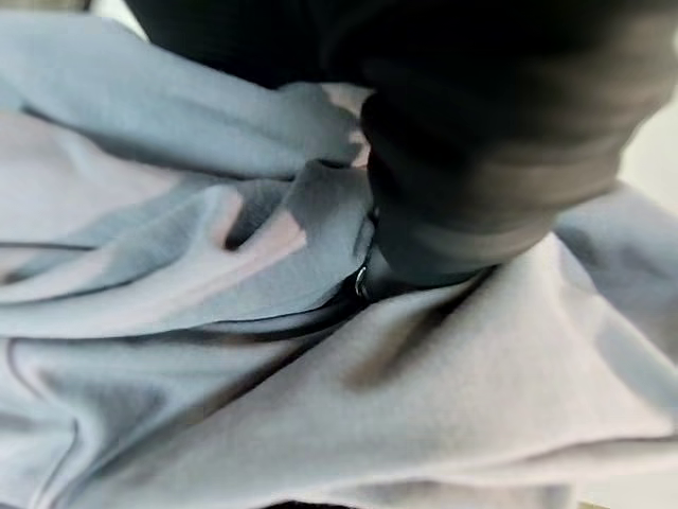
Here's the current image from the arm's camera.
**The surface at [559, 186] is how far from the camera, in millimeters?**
72mm

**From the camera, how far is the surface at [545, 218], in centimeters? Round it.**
8cm

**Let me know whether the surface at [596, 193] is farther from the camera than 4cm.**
Yep

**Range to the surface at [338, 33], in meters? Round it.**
0.07m

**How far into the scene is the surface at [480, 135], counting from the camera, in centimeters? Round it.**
6cm

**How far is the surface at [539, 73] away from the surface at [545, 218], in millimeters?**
37mm

